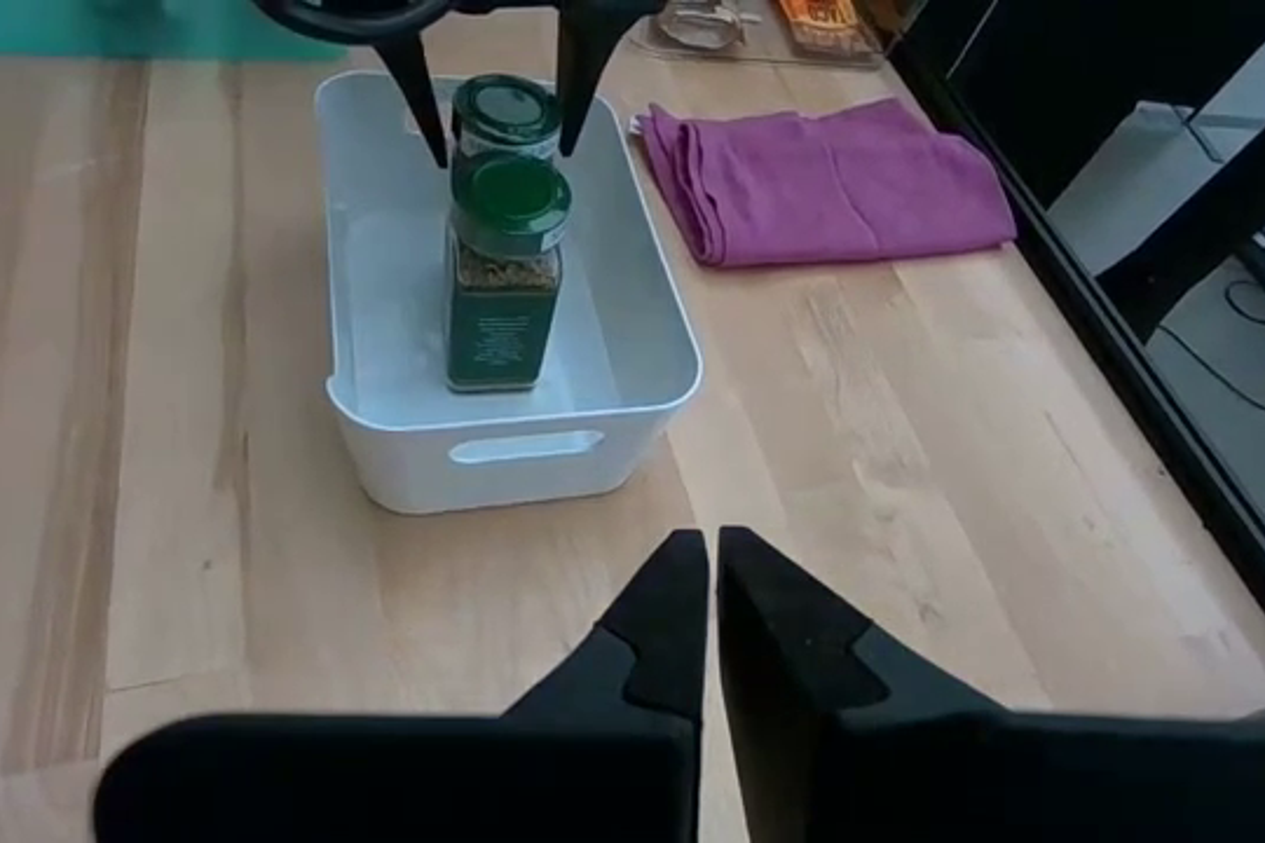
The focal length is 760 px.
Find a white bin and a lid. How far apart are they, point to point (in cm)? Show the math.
White bin: pixel (600, 385), depth ≈ 37.6 cm
Lid: pixel (507, 108), depth ≈ 28.8 cm
Difference in the image plane ≈ 10.5 cm
Depth difference = 37.6 - 28.8 = 8.8 cm
Distance = sqrt(difference in the image plane^2 + depth difference^2) = sqrt(10.5^2 + 8.8^2) = 13.7 cm
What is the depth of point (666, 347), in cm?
32.3
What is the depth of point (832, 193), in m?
0.49
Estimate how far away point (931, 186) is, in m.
0.51
